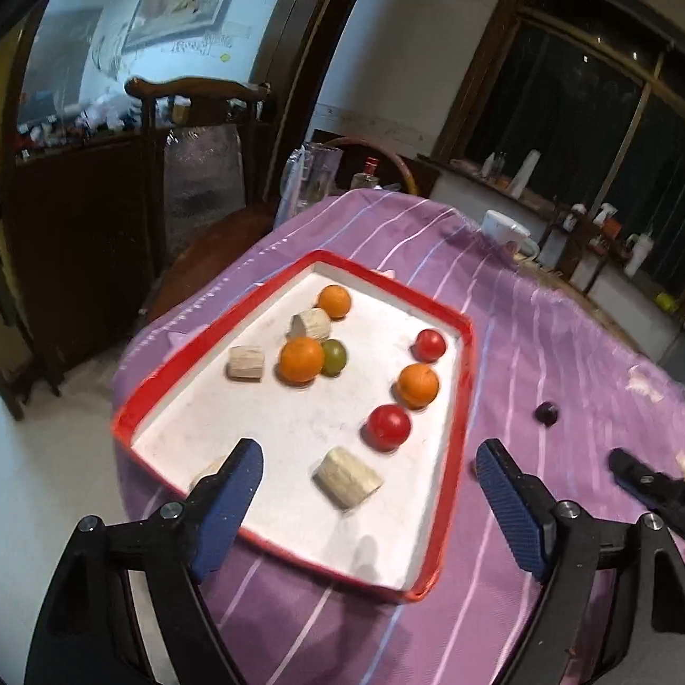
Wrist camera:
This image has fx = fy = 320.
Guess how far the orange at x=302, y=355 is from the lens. Roughly 23.8 centimetres from the viewpoint.
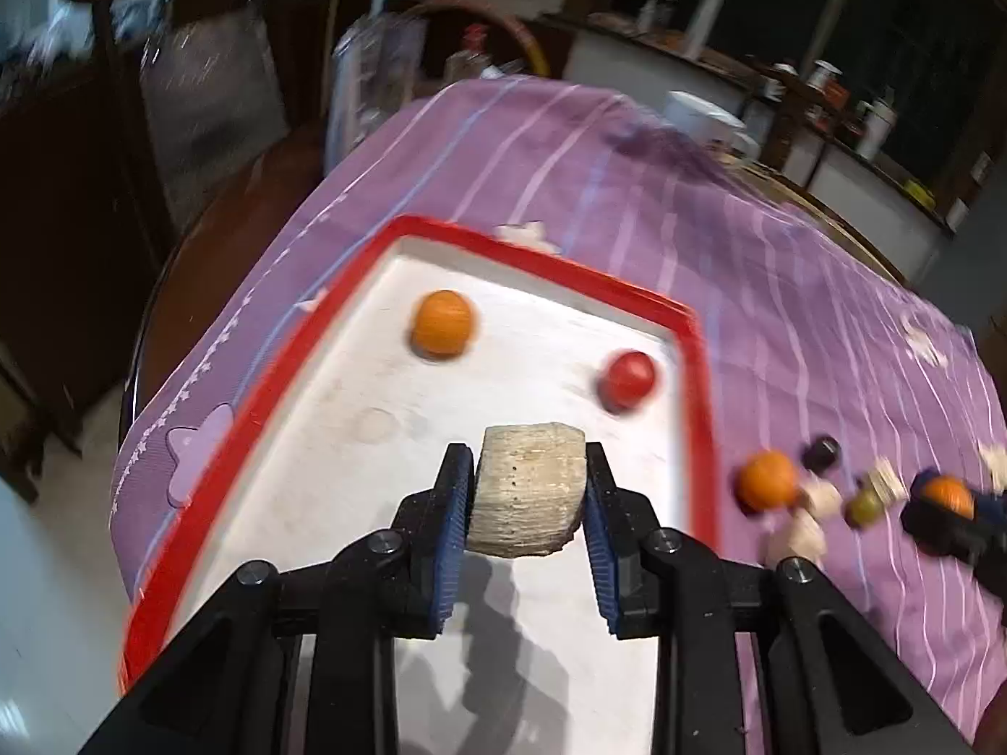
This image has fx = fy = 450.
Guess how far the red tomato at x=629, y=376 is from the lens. Roughly 22.7 centimetres from the viewpoint.
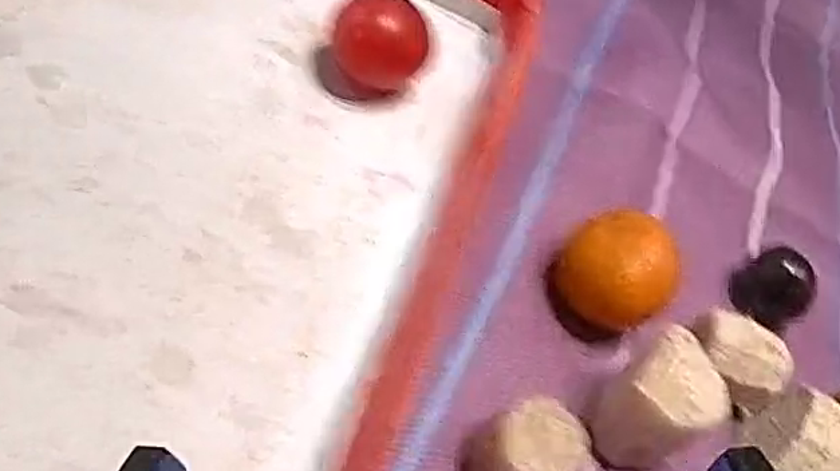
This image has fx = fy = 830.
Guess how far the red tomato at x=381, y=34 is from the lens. Roughly 23.7 centimetres from the viewpoint.
